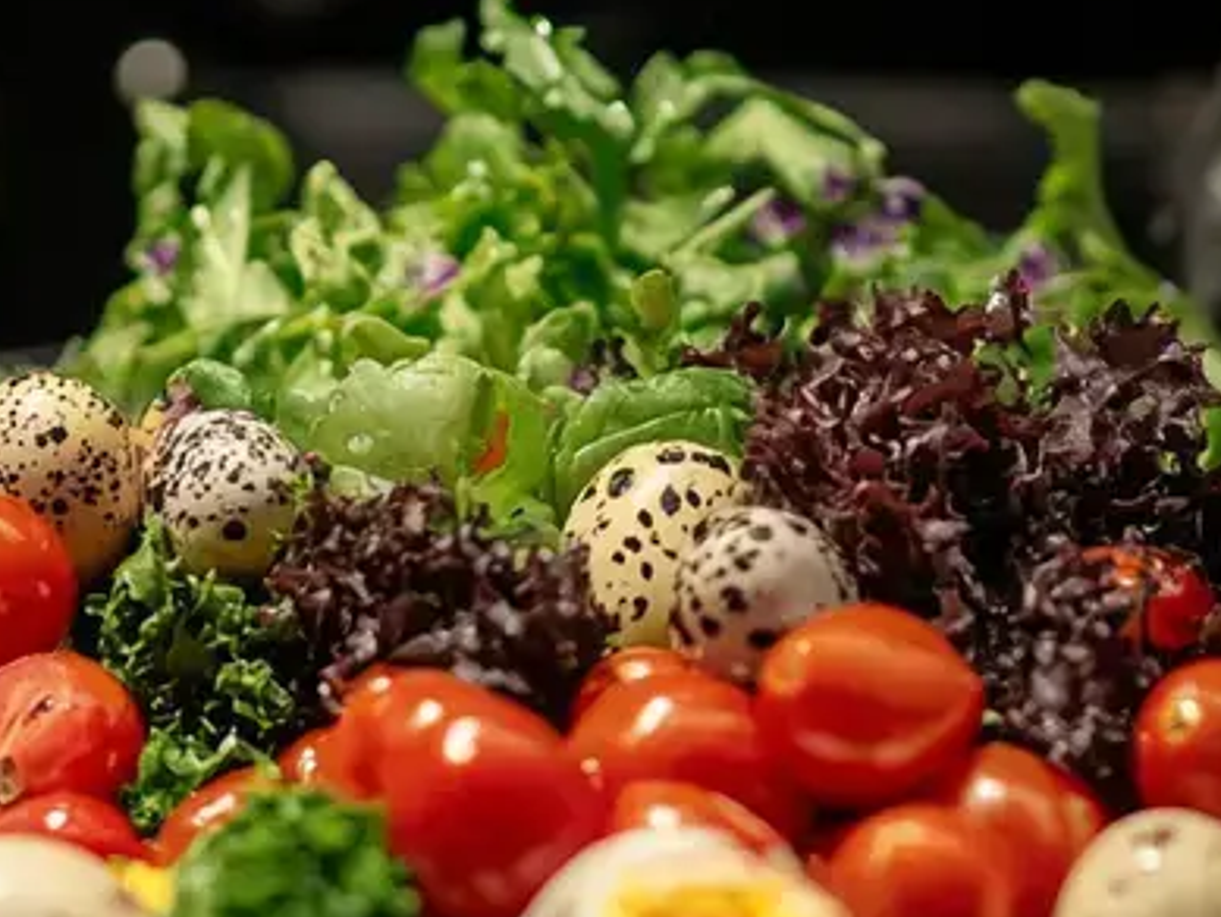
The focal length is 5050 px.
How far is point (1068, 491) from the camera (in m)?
0.620
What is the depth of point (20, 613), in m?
0.611
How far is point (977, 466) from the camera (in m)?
0.620
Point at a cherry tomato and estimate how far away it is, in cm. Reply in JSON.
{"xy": [688, 745], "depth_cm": 56.6}
